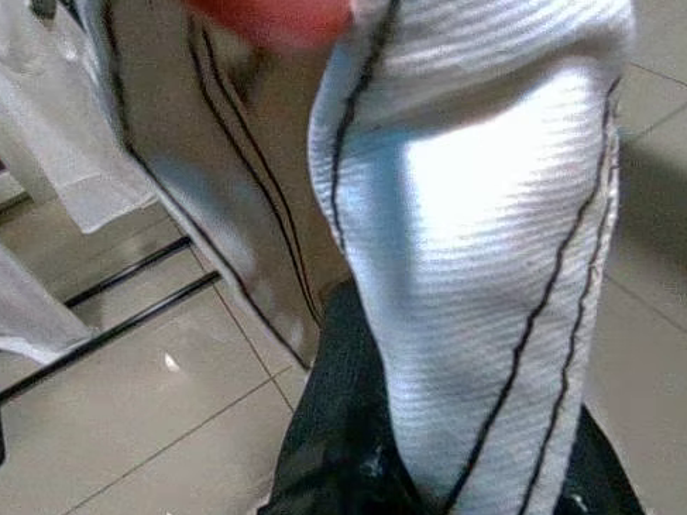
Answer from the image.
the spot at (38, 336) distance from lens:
112.5 cm
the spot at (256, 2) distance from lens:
7.4 cm
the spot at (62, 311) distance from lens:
111.1 cm
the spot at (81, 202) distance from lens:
97.0 cm
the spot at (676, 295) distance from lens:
86.5 cm
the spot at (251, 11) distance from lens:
7.5 cm
